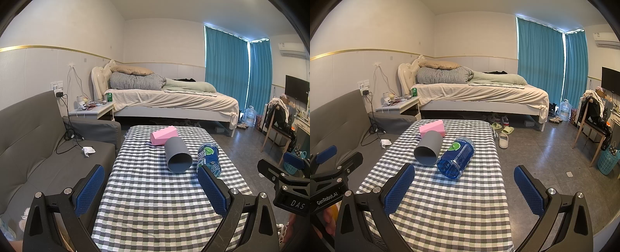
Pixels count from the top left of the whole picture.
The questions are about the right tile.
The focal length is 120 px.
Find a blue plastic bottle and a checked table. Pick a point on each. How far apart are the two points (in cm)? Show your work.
Blue plastic bottle: pixel (456, 160), depth ≈ 26.8 cm
Checked table: pixel (446, 203), depth ≈ 22.1 cm
Gap in the image plane ≈ 9.3 cm
Depth gap = 26.8 − 22.1 = 4.7 cm
Straight-line distance = √(gap in the image plane² + depth gap²) = √(9.3² + 4.7²) = 10.4 cm
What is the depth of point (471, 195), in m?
0.242
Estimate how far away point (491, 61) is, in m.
2.491
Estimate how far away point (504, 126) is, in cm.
162.2
